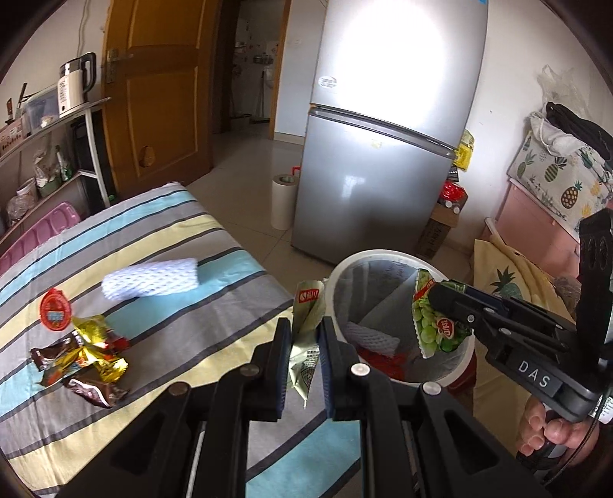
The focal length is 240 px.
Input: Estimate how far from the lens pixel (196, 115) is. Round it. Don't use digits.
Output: forty-six inches
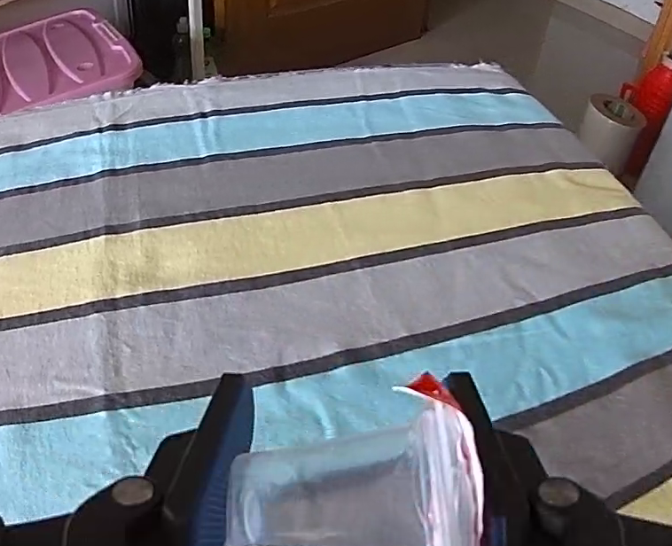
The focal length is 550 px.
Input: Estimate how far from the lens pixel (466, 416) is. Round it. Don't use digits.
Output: four inches
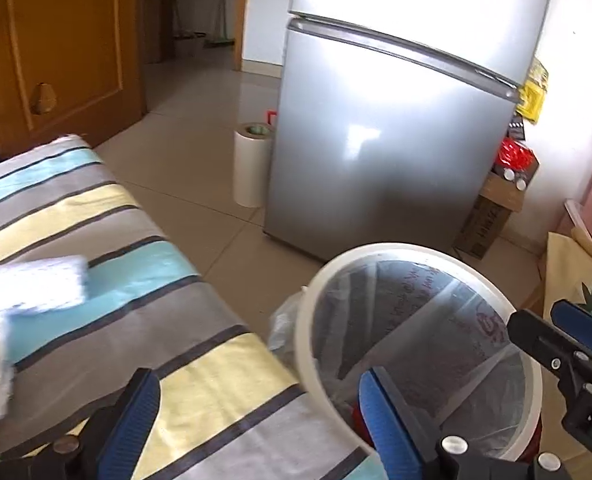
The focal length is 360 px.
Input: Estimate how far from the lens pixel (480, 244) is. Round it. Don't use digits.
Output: forty-three inches
